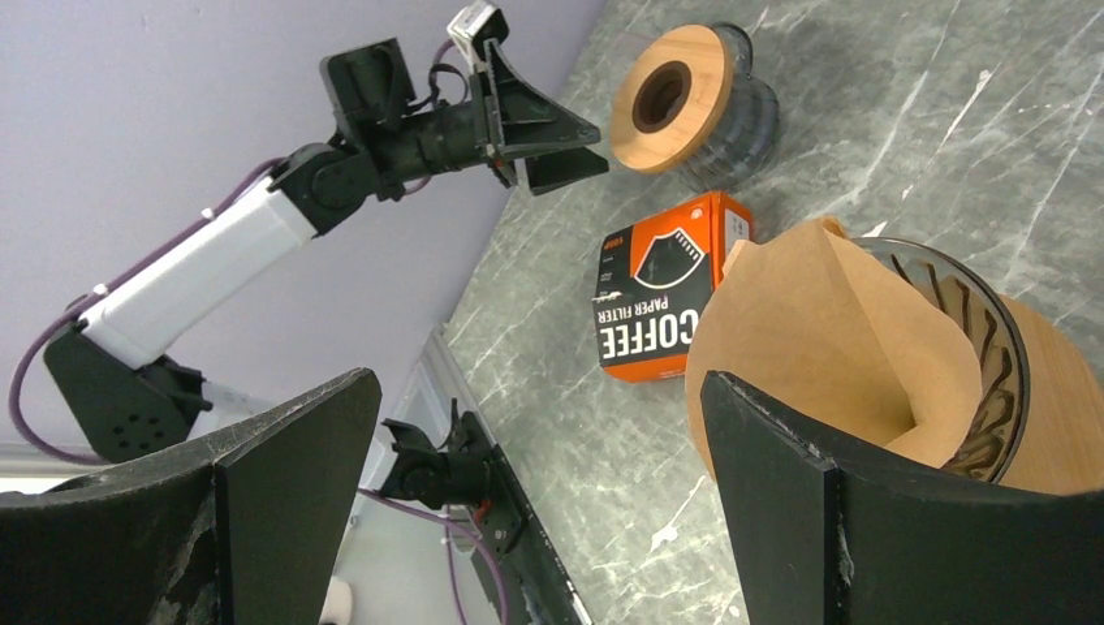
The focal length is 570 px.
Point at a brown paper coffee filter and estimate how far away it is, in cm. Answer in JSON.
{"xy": [818, 326], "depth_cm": 23.2}
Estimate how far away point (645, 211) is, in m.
0.601
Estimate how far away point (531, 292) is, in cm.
73.1
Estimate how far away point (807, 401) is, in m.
0.244
